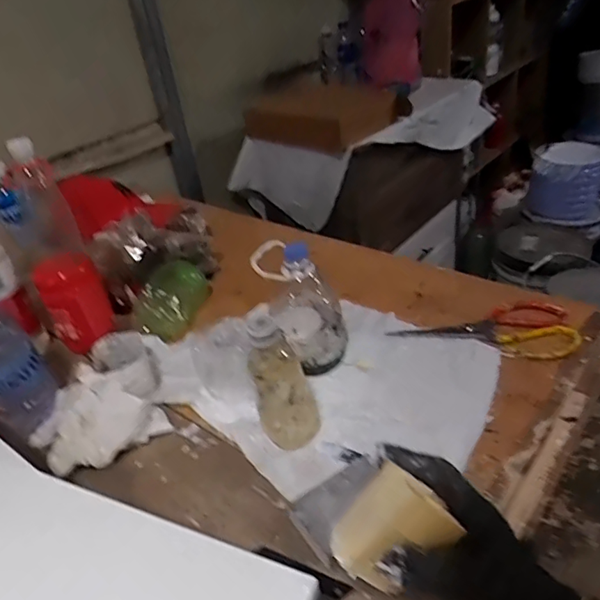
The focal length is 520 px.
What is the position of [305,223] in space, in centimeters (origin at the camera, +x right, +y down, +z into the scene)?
(1.6, -23.8, 160.9)

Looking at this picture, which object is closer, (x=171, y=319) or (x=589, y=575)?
(x=171, y=319)

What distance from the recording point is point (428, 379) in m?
0.645

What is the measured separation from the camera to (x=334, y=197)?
151.7 centimetres

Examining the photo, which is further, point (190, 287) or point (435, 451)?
point (190, 287)

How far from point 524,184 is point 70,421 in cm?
237.4

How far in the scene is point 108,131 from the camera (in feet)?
4.586

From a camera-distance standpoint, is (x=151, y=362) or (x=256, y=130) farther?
(x=256, y=130)

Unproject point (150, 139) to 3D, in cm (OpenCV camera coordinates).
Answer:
(-40.2, -43.2, 140.2)

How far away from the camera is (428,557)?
0.336 m

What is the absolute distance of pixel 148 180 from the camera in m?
1.426

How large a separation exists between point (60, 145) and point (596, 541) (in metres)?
1.664

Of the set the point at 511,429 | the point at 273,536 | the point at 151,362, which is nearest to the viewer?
the point at 273,536

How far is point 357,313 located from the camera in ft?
2.583

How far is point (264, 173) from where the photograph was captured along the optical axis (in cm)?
157.1

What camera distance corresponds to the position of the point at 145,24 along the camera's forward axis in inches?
53.46

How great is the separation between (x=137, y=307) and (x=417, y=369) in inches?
16.28

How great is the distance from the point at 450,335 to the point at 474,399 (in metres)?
0.108

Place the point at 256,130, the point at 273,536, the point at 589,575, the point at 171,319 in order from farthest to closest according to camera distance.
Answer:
the point at 256,130 → the point at 589,575 → the point at 171,319 → the point at 273,536

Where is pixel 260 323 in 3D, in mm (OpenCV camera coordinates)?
(-38, 23, 504)

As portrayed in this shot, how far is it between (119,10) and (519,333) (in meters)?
1.240

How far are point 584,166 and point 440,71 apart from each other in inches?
32.21

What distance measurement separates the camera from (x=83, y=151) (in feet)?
4.540
